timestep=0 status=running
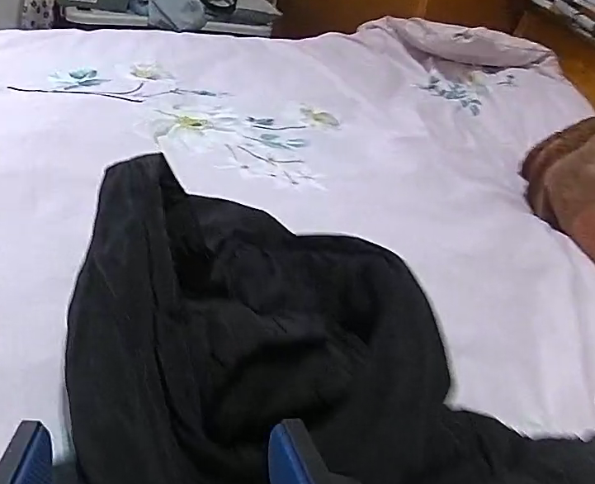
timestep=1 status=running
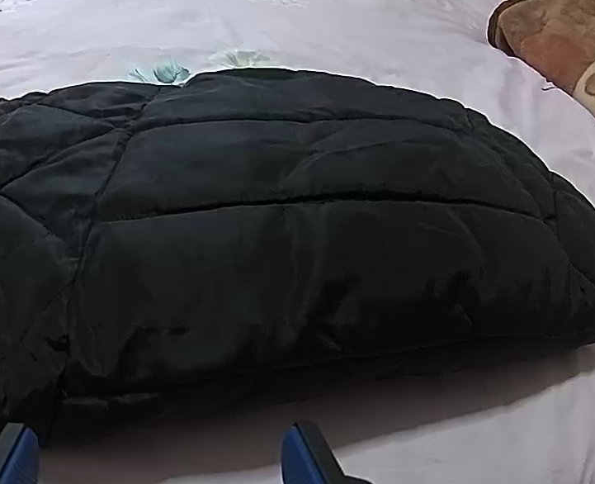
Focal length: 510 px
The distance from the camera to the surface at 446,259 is 0.259 metres.
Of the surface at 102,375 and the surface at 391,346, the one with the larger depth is the surface at 391,346.
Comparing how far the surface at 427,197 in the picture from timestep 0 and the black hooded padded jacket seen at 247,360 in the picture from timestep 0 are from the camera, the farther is the surface at 427,197 in the picture from timestep 0.
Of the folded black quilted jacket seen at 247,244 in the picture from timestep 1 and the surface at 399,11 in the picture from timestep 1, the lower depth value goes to the folded black quilted jacket seen at 247,244 in the picture from timestep 1.
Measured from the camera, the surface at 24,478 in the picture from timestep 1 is 0.088 metres away.
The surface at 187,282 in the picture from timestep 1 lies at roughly 0.210 metres from the camera.
